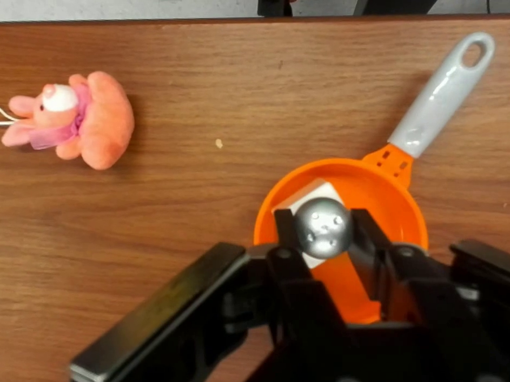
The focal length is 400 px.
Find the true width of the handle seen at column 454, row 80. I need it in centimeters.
1.9 cm
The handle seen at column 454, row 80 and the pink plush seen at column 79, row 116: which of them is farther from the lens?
the pink plush
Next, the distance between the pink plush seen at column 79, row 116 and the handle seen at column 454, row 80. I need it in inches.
7.9 in
